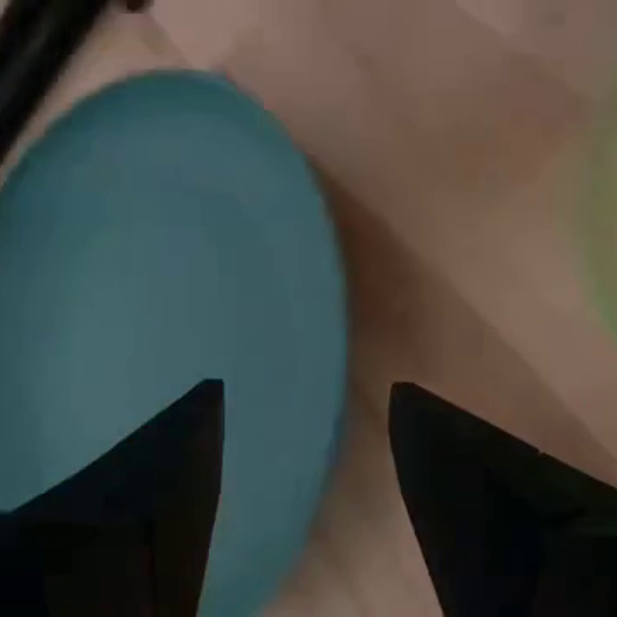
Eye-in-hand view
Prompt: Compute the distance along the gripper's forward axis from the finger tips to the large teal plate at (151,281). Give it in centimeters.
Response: Close to 15.3 cm.

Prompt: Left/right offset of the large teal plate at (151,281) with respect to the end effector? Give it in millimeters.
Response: It's 65 mm left.

